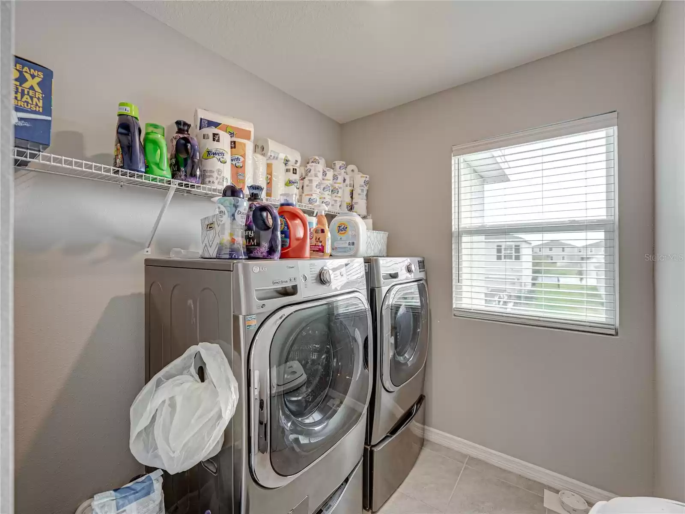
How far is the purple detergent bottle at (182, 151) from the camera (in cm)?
142.5
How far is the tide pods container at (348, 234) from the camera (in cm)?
196.9
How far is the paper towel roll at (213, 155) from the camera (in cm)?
152.7
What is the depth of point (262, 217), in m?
1.301
